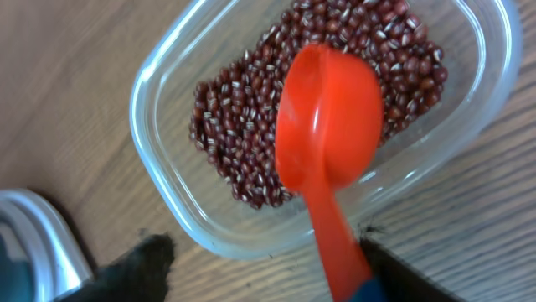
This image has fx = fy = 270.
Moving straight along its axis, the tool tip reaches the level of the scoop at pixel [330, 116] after 1.7 cm.
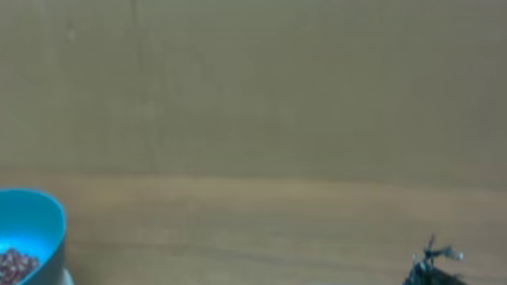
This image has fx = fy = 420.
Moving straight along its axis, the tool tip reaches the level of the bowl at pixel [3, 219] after 28.9 cm.
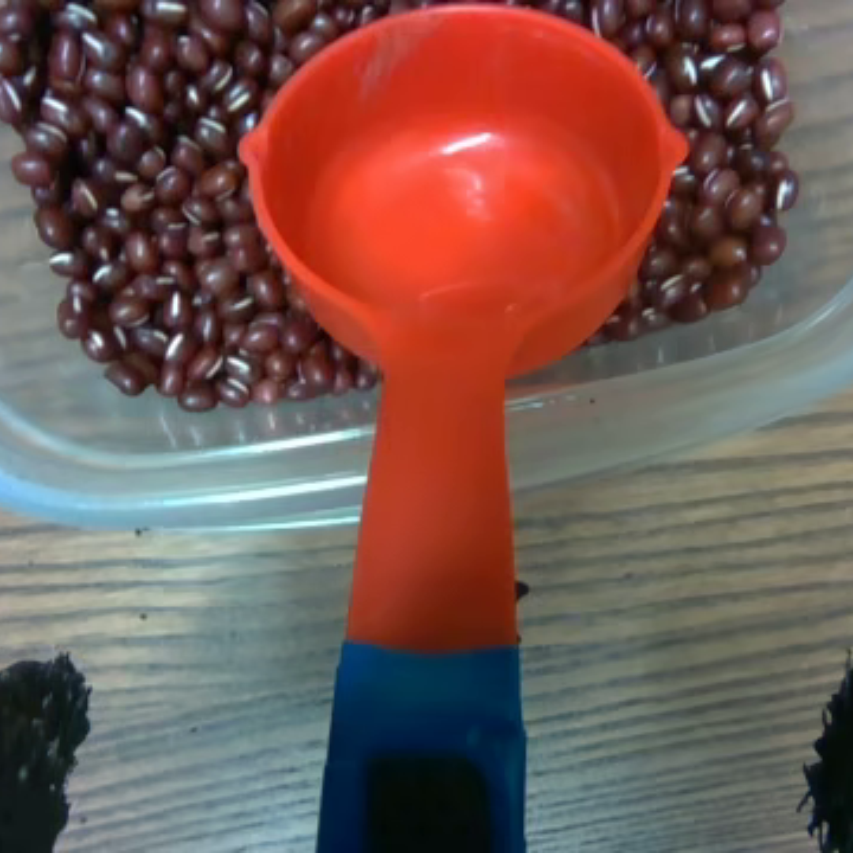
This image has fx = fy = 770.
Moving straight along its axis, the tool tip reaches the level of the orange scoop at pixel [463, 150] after 6.6 cm.
